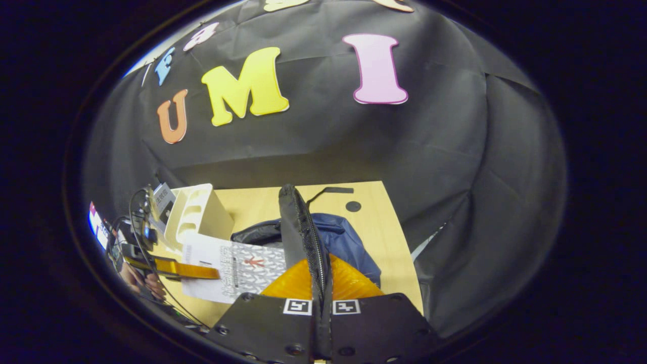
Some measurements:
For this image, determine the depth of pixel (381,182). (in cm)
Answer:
66.8 centimetres
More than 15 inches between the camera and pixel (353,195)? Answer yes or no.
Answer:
Yes
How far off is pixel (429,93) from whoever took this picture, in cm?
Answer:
34.5 centimetres
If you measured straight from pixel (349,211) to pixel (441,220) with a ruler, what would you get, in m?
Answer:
0.545 metres
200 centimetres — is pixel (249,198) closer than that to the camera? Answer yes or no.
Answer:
Yes
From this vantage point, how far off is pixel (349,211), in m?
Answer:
0.569 metres
